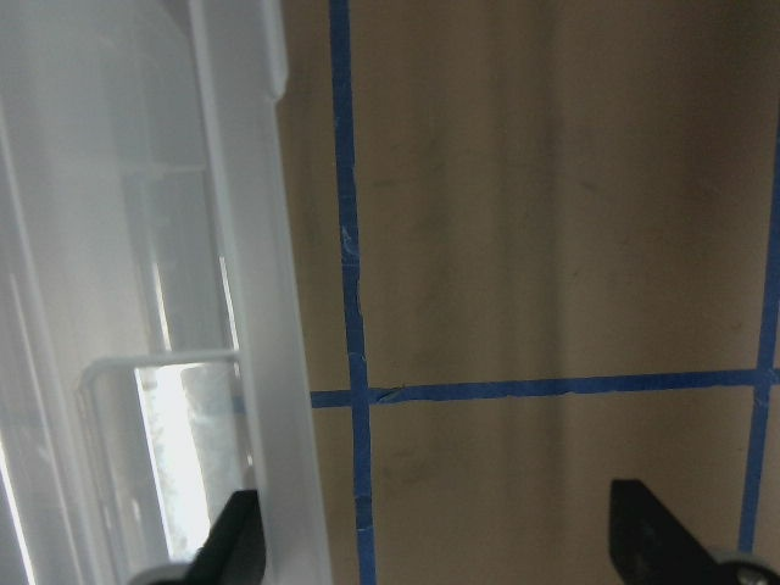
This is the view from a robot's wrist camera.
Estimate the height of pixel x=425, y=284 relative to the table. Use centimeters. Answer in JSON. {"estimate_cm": 0}
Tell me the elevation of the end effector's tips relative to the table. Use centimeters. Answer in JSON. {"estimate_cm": 16}
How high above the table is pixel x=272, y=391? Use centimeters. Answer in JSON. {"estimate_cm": 14}
